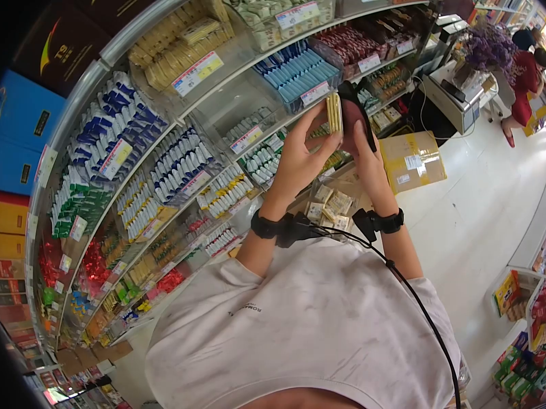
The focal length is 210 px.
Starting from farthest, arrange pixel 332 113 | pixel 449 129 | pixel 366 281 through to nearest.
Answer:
pixel 449 129, pixel 366 281, pixel 332 113

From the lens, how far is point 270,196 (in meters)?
0.328

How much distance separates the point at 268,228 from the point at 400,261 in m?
0.273

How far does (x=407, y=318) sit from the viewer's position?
0.729 ft

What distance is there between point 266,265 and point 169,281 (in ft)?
3.669

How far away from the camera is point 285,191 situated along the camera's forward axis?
1.034ft

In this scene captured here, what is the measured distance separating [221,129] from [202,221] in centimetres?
55.4

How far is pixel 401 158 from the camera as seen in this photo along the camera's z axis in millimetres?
945

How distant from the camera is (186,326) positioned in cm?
20.2

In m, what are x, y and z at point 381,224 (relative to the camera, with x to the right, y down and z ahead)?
(0.199, 0.037, 0.349)

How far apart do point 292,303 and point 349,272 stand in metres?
0.180

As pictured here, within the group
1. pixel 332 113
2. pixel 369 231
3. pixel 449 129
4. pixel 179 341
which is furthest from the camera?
pixel 449 129

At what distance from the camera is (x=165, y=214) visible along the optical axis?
682 mm

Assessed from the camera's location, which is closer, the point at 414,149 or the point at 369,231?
the point at 369,231

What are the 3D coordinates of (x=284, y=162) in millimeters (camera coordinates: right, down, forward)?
(16, -63, 308)

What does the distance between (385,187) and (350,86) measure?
0.175 metres

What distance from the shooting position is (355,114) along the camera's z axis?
28.7 centimetres

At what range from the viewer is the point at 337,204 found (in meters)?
1.045

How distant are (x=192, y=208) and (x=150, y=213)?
45.9cm

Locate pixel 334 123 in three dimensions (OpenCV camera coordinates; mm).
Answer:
(93, -127, 298)

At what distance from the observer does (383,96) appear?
0.840m

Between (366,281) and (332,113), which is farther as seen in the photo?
(366,281)

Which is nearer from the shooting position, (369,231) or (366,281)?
(366,281)
